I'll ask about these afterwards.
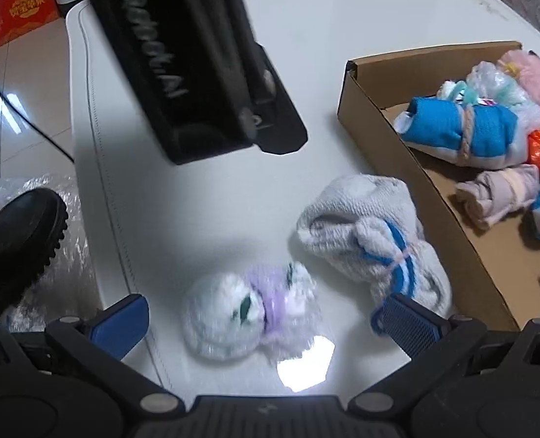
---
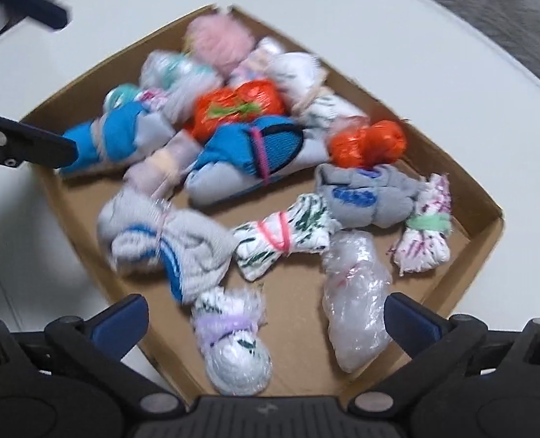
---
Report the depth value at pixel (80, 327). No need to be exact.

Approx. 0.08 m.

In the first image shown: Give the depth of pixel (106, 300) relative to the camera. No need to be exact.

Approx. 0.15 m.

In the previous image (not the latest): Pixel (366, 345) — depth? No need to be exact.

Approx. 0.14 m.

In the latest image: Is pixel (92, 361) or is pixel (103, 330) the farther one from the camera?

Pixel (103, 330).

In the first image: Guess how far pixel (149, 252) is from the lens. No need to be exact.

Approx. 0.16 m.

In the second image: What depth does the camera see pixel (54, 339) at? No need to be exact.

Approx. 0.07 m.

